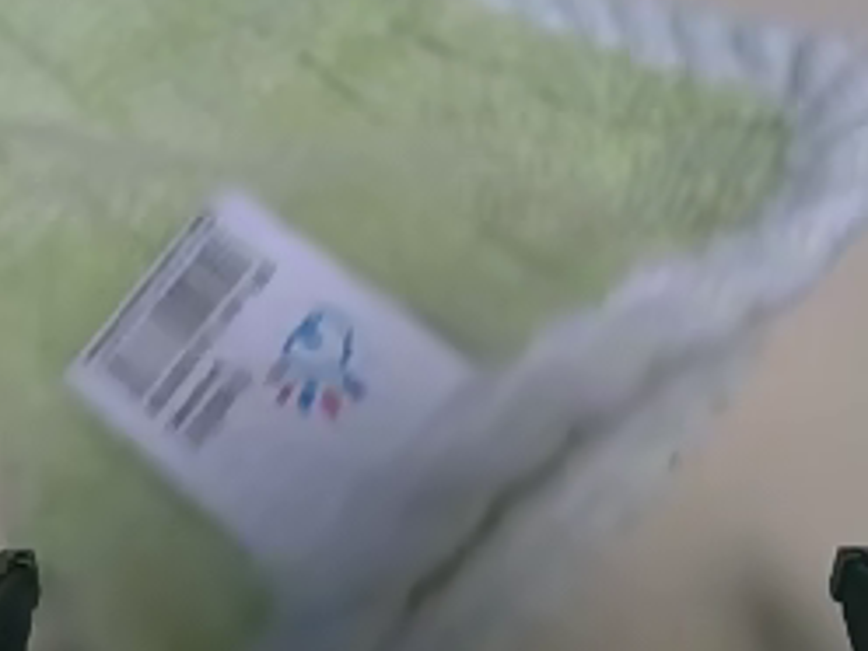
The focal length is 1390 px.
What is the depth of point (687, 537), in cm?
16.8
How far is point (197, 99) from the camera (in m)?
0.199
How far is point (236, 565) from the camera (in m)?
0.167
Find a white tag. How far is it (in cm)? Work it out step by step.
Position in the image: (257, 327)
Edge pixels: (176, 479), (349, 277)
Apparent span = √((349 − 176)² + (479 − 277)²) = 266 px
Real span ≈ 3.4 cm
Distance from the camera = focal length × real span ÷ apparent span = 1390 × 3.4 ÷ 266 = 17.8 cm
